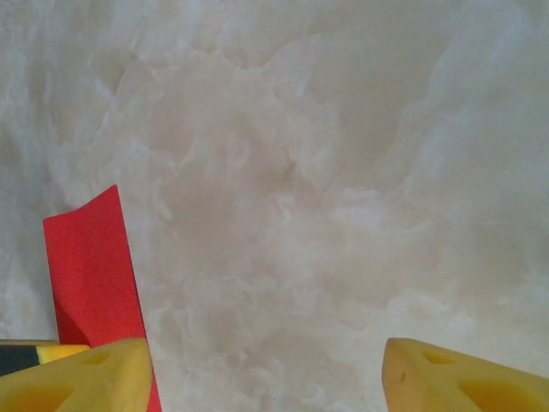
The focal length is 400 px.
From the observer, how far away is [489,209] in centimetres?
11.3

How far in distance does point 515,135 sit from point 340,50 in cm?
6.3

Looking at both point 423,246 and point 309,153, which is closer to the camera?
point 423,246

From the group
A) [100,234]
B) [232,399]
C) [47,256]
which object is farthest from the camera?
[47,256]

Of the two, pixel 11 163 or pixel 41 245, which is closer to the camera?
pixel 41 245

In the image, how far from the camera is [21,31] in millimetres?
337

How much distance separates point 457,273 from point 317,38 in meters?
0.094

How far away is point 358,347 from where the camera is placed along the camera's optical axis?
14.3 centimetres

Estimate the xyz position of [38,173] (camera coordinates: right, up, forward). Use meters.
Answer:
(-0.199, 0.028, 0.332)

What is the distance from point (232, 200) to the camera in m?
0.180

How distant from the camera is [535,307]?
0.353ft

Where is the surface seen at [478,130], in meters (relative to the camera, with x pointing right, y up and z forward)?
(0.057, 0.021, 0.114)

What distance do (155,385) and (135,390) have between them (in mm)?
168

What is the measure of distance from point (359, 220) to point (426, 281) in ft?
0.097

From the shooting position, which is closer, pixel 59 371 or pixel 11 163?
pixel 59 371

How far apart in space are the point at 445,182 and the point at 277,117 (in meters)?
0.070

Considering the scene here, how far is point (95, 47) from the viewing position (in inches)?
10.00

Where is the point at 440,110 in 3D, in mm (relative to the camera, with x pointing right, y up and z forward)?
(49, 28, 120)

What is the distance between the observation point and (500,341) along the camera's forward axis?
0.372ft

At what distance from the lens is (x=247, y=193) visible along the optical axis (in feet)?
0.571

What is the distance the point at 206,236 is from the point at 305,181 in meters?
0.064

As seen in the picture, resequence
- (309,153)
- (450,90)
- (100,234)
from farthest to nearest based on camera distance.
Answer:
(100,234)
(309,153)
(450,90)

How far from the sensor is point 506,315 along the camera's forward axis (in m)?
0.112
